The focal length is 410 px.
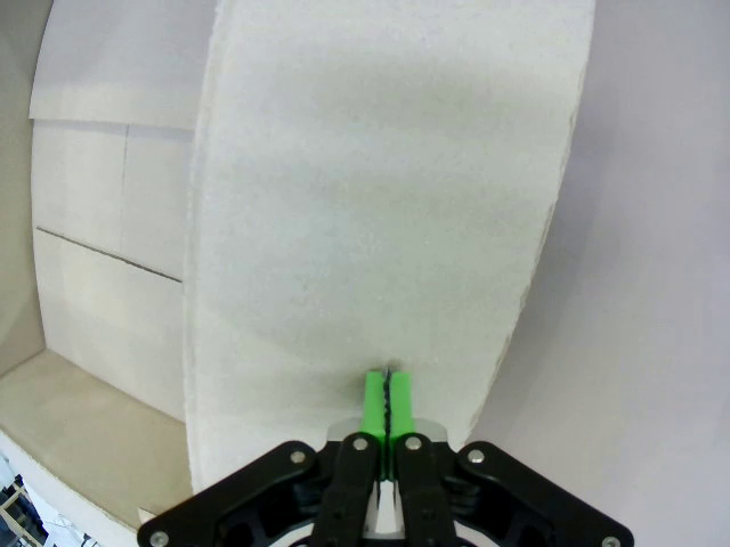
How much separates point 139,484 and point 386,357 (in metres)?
0.22

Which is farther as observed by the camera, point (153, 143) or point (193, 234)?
point (153, 143)

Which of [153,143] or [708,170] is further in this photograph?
[153,143]

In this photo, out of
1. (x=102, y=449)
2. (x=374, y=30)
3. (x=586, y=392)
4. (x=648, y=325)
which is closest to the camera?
(x=374, y=30)

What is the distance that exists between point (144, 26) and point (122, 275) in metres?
0.17

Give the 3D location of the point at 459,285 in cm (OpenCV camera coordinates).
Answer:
(2.8, 0.2, 11.8)

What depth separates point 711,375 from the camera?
0.20 m

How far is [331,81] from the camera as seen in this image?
0.10 meters

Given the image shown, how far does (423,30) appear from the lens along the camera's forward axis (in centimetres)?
9.5

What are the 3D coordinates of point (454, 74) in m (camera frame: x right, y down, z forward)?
(0.024, -0.055, 0.098)

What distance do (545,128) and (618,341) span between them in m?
0.16

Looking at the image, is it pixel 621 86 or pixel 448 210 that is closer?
pixel 448 210

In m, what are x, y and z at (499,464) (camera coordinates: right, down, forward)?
(0.033, 0.045, 0.089)

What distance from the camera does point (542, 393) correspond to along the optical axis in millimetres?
224

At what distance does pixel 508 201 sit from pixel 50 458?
0.33m

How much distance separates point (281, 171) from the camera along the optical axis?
0.11 meters

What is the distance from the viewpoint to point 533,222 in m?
0.11

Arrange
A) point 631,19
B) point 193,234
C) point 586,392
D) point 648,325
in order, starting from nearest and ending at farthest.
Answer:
1. point 193,234
2. point 631,19
3. point 648,325
4. point 586,392

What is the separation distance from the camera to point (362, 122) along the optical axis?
4.09 inches

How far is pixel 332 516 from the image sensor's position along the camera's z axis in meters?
0.07

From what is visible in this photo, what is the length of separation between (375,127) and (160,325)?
231 mm

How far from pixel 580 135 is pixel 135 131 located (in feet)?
0.86

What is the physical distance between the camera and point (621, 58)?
0.516ft
